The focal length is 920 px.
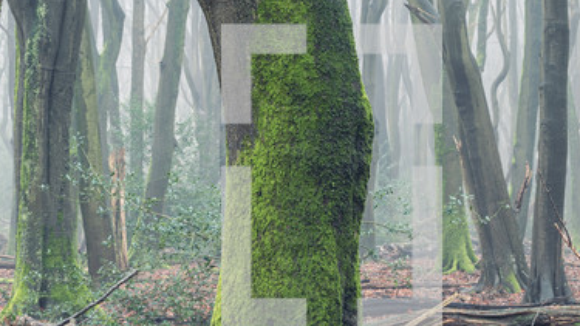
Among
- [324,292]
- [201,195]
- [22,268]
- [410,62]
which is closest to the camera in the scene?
[324,292]

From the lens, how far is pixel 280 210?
4489mm

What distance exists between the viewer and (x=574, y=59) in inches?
1382

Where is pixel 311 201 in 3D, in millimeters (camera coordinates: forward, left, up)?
(4504, -108, -190)

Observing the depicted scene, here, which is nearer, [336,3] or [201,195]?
[336,3]

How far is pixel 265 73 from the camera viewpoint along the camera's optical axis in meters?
4.62

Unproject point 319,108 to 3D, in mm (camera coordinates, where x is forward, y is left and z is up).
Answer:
(4562, -147, 266)

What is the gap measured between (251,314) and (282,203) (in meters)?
0.56

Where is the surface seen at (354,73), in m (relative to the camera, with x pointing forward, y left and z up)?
(4.71, -0.33, 0.46)

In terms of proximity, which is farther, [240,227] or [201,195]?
[201,195]

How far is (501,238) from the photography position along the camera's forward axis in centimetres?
1383

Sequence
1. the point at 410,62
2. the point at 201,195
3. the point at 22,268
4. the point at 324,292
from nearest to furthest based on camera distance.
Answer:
the point at 324,292
the point at 22,268
the point at 201,195
the point at 410,62

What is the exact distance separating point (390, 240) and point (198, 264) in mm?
13098

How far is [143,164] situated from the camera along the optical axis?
20695 mm

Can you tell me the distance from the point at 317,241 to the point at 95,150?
30.4 feet

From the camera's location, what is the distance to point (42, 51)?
34.9 ft

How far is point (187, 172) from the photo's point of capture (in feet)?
68.3

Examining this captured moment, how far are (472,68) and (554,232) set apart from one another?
3.03 m

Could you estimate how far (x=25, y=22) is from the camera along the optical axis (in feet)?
35.9

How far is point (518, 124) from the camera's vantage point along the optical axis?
2173 centimetres

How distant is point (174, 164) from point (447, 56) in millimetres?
7889

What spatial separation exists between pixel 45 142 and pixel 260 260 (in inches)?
263
